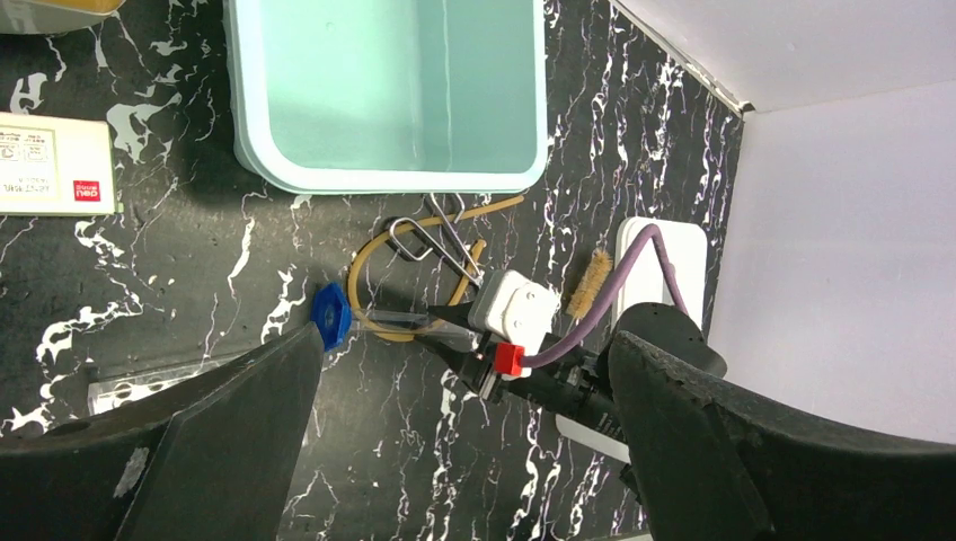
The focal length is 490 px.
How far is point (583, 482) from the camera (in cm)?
65.5
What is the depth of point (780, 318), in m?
0.78
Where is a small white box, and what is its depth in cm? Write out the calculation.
Pixel: (54, 149)
Edge pixels: (58, 118), (58, 214)
Apparent size = 214 - 118 = 96 px
Real size: about 5.6 cm
Distance from the camera = focal length * real size / apparent size = 490 * 5.6 / 96 = 28.6 cm
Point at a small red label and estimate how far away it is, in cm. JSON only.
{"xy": [85, 186], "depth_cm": 29.0}
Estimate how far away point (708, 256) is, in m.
0.82
